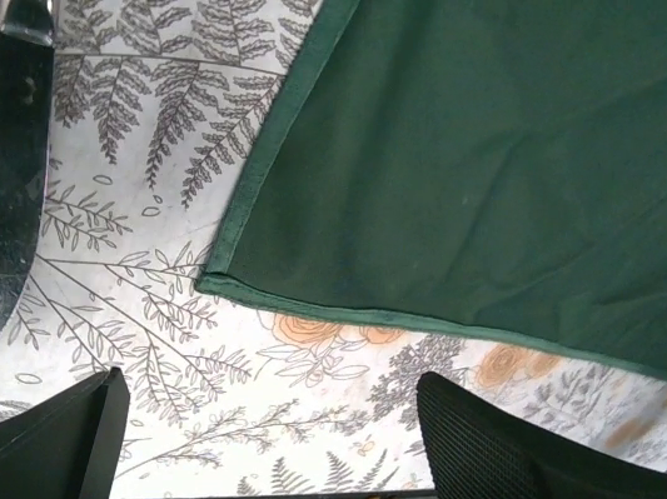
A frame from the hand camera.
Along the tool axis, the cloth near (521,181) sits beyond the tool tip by 0.096 metres.
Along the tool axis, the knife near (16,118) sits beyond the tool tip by 0.031 metres.
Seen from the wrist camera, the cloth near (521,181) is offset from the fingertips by 0.101 metres right.
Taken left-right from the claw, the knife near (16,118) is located 0.058 metres left.
